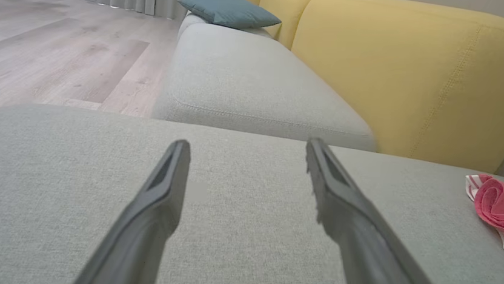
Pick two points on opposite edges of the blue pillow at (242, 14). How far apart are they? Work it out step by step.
Real size ~ 65.6 cm
Opposite edges: (178, 1), (281, 22)
Size in the image = sqrt((281 - 178)**2 + (22 - 1)**2) = 105 px
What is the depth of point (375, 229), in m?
0.067
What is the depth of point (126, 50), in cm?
203.3
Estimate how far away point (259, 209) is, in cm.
32.0
